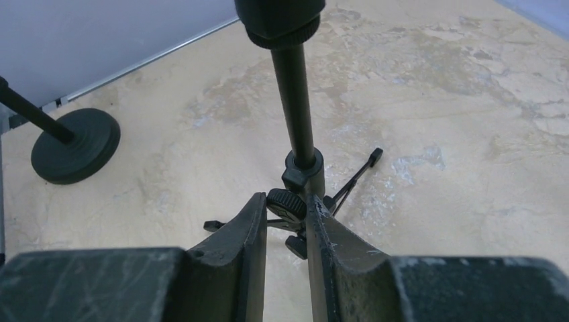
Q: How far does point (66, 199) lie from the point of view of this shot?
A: 343 mm
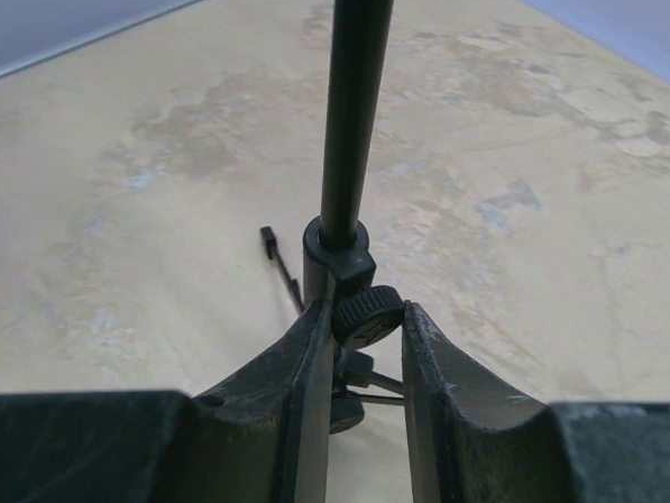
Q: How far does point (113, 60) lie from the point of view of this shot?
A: 418 mm
